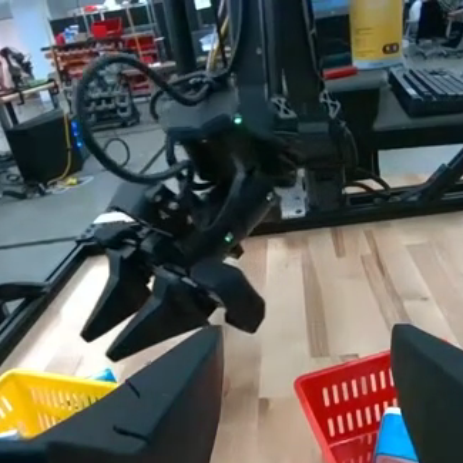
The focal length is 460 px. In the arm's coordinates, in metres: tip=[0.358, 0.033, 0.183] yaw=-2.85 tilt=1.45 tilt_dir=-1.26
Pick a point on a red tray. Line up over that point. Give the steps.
Red tray: pixel (344, 406)
Where the gripper would land: below the image
Error right in the image ≈ 0.014 m
Error up in the image ≈ 0.142 m
Image right, in the arm's axes = (cos(yaw), sin(yaw)) = (cos(-2.85), sin(-2.85)) = (-0.958, -0.287)
Image up, in the arm's axes = (-sin(yaw), cos(yaw)) = (0.287, -0.958)
Move = error right · image right + error up · image up = 0.014 · (-0.958, -0.287) + 0.142 · (0.287, -0.958) = (0.027, -0.140) m
New position = tip + move = (0.358, 0.033) + (0.027, -0.140) = (0.385, -0.107) m
Distance to move = √(0.027² + (-0.140)²) = 0.143 m
Lined up to begin with (within 0.02 m)? 0.143 ≥ 0.02, so no
